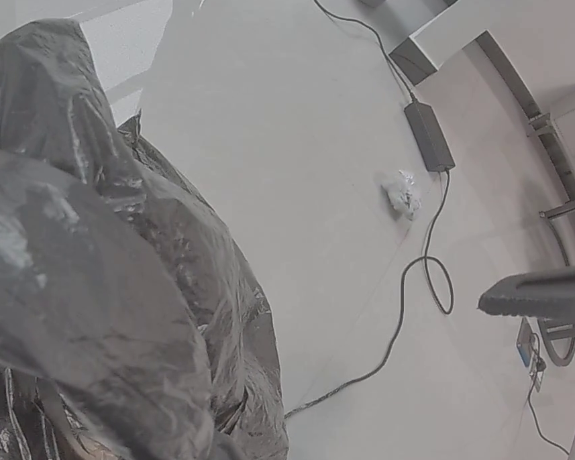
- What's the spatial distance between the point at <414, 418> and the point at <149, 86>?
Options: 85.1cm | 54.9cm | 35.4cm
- 85.1cm
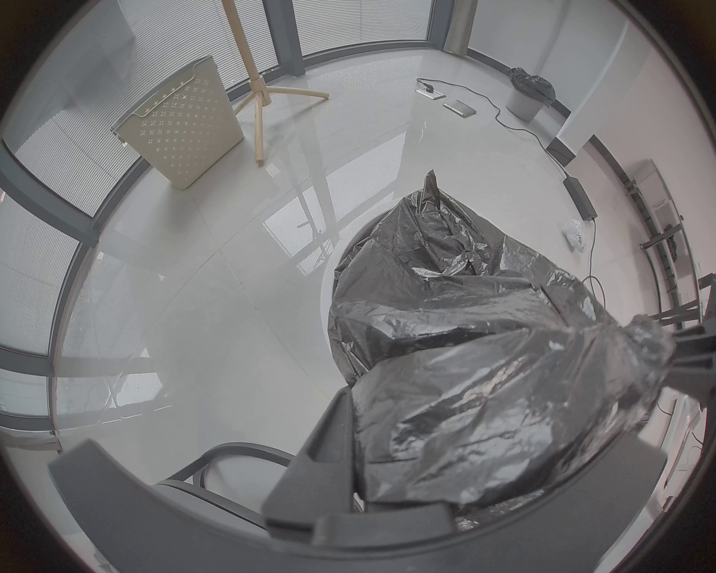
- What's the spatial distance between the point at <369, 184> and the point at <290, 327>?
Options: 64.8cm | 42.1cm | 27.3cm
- 42.1cm
